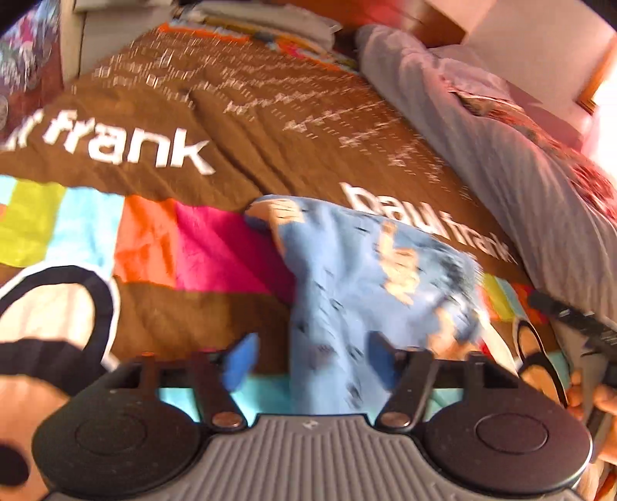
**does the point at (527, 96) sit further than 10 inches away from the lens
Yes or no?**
yes

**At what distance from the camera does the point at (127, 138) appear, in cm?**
Around 24.3 centimetres.

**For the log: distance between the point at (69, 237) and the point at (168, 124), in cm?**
The distance is about 19.4 centimetres.

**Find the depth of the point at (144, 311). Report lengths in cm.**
The camera is 16.9 centimetres from the point at (144, 311).

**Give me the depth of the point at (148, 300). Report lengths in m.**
Close to 0.176 metres.

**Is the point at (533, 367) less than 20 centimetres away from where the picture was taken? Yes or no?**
no

